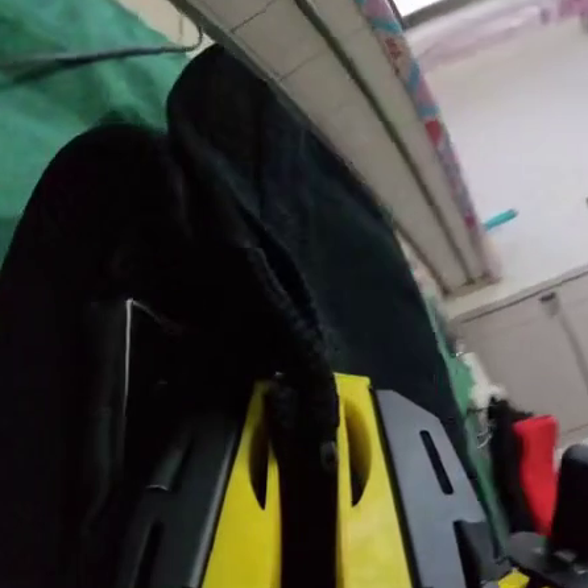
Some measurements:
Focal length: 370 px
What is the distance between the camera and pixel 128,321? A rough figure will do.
6 inches
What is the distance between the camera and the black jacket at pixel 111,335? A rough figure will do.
6 inches
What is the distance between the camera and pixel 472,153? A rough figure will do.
131 inches
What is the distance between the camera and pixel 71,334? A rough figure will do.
6 inches
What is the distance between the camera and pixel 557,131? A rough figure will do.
115 inches
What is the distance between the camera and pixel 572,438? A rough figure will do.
85 inches
